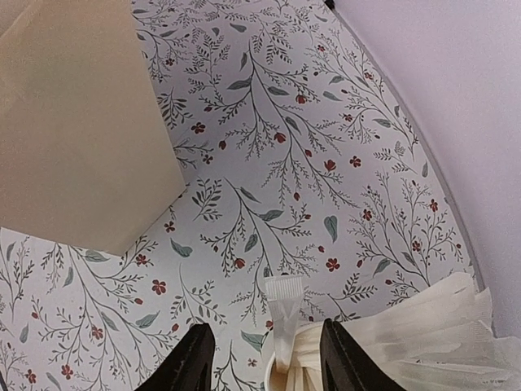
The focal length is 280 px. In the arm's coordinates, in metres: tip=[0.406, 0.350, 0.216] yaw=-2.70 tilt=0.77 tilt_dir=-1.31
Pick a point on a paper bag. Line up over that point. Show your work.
Paper bag: at (91, 174)
Going straight down, the gripper lands at: (232, 300)
Error right in the image ≈ -0.096 m
Error up in the image ≈ 0.078 m
Image right, in the arm's axes = (cos(yaw), sin(yaw)) = (cos(-2.70), sin(-2.70)) = (-0.904, -0.427)
Image up, in the arm's axes = (-sin(yaw), cos(yaw)) = (0.427, -0.904)
Move = error right · image right + error up · image up = -0.096 · (-0.904, -0.427) + 0.078 · (0.427, -0.904) = (0.120, -0.030) m
Goal = tip + move = (0.406, 0.350) + (0.120, -0.030) = (0.526, 0.320) m
Length of the move = √(0.120² + (-0.030)²) = 0.124 m
Lined up to begin with (within 0.02 m)? 0.124 ≥ 0.02, so no
